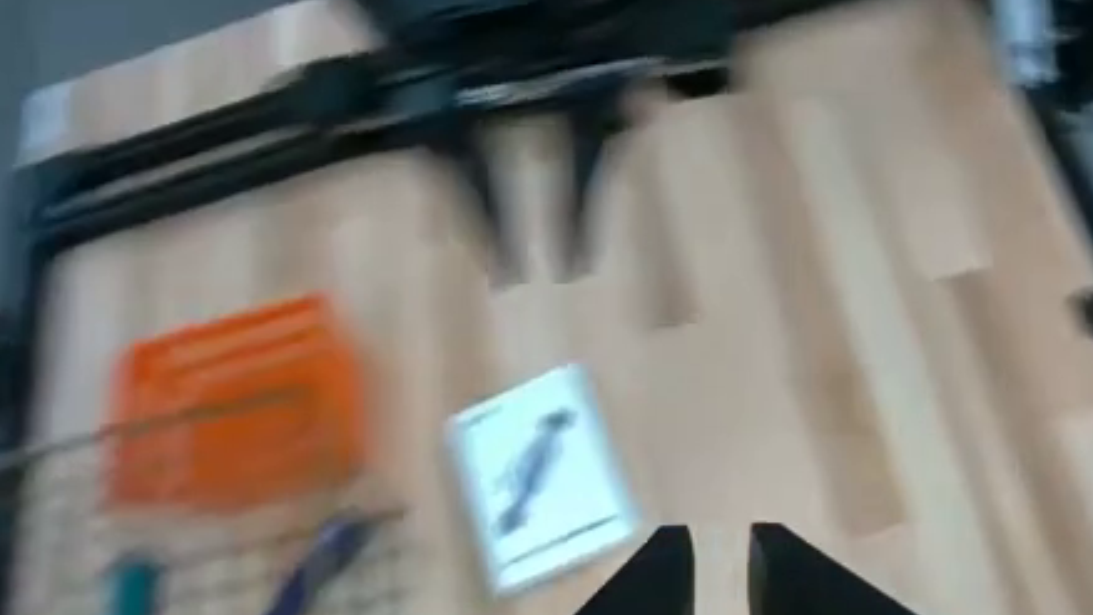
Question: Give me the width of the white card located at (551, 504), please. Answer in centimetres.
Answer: Somewhere near 8.9 centimetres.

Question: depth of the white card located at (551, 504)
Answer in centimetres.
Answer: Around 45.9 centimetres.

